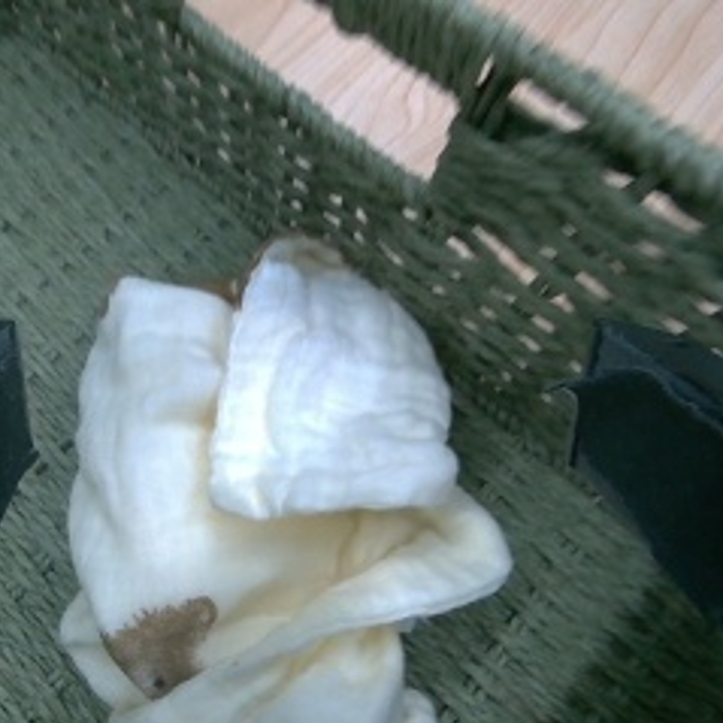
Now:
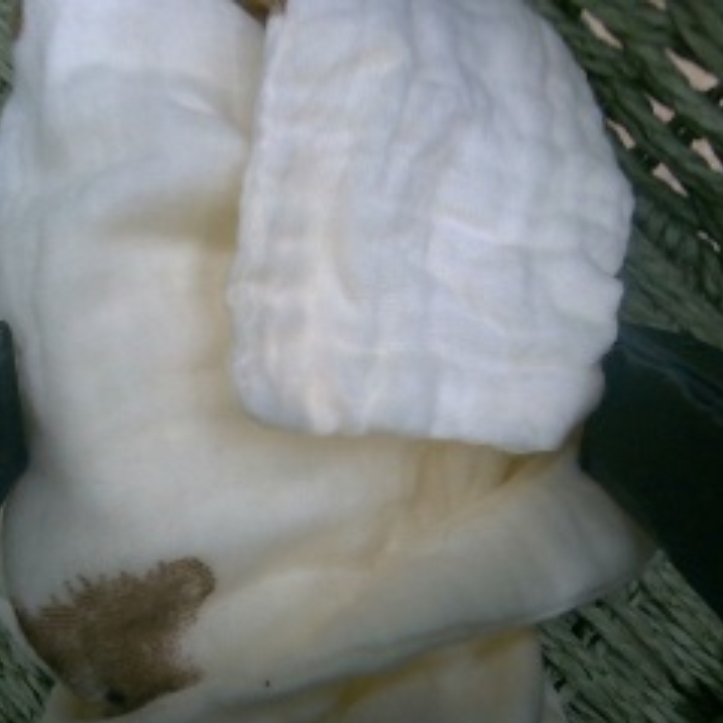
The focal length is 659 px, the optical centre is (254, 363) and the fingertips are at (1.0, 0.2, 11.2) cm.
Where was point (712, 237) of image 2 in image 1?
[525, 416]
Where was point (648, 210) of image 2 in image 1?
[485, 401]
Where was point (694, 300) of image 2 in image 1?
[521, 456]
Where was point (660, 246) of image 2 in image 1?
[497, 422]
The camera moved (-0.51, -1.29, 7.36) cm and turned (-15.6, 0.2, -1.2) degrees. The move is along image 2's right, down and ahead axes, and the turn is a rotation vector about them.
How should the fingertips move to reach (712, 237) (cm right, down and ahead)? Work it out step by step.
Same point in image 1: (525, 416)
Lens distortion: small
Without the rotation = (525, 416) rotated by (15.6, -0.2, 1.2) degrees = (527, 241)
Shift in x = 527 − 712 = -185 px
Pixels from centre = 527 − 254 = 273 px
Depth = (focal length × move right − pixels from centre × move ahead) ÷ shift = (659 × (-0.51) − 273 × 7.36) ÷ (-185) = (-336.09 − 2009.28) ÷ (-185) = -2345.37 ÷ (-185) = 12.7 cm
Right of the camera = (x − centre x) × depth ÷ focal length = (712 − 254) × 12.7 ÷ 659 = 8.8 cm
Down from the camera = (y − centre y) × depth ÷ focal length = (237 − 363) × 12.7 ÷ 659 = -2.4 cm
From the fingertips = (right, down, depth) − fingertips = (8.8, -2.4, 12.7) − (1.0, 0.2, 11.2) = (7.8, -2.6, 1.5) cm
Is that point where the fingertips would close? no
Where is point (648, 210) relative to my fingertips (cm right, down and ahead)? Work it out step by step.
Same point in image 1: (485, 401)
Lens distortion: small
Without the rotation = (485, 401) rotated by (15.6, -0.2, 1.2) degrees = (488, 224)
Shift in x = 488 − 648 = -160 px
Pixels from centre = 488 − 254 = 234 px
Depth = (focal length × move right − pixels from centre × move ahead) ÷ shift = (659 × (-0.51) − 234 × 7.36) ÷ (-160) = (-336.09 − 1722.24) ÷ (-160) = -2058.33 ÷ (-160) = 12.9 cm
Right of the camera = (x − centre x) × depth ÷ focal length = (648 − 254) × 12.9 ÷ 659 = 7.7 cm
Down from the camera = (y − centre y) × depth ÷ focal length = (210 − 363) × 12.9 ÷ 659 = -3.0 cm
From the fingertips = (right, down, depth) − fingertips = (7.7, -3.0, 12.9) − (1.0, 0.2, 11.2) = (6.7, -3.2, 1.7) cm
Is that point where the fingertips would close? no
